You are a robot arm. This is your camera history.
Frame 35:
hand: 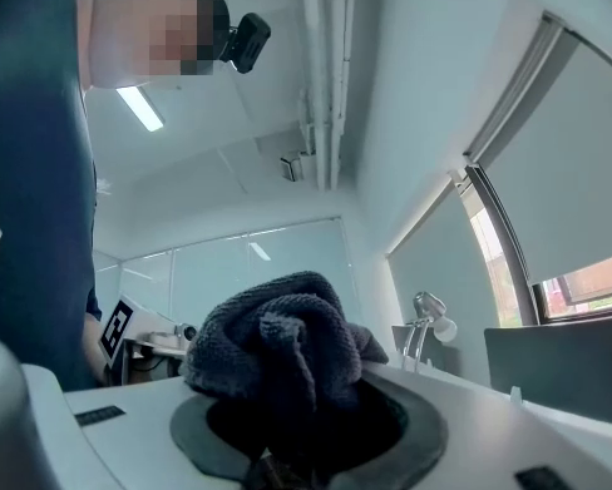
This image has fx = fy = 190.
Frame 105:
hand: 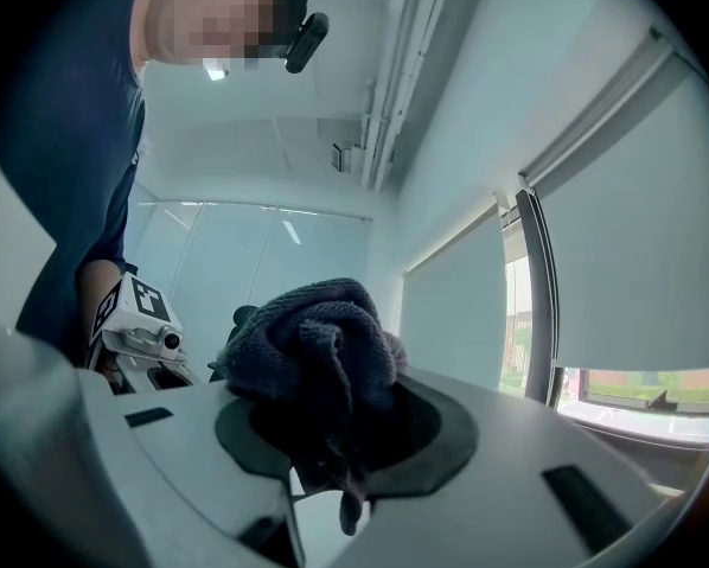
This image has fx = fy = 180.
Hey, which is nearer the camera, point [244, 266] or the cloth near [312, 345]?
cloth near [312, 345]
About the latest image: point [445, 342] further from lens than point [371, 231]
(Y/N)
N
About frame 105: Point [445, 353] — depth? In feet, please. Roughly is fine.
3
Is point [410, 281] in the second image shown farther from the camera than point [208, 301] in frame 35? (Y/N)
N
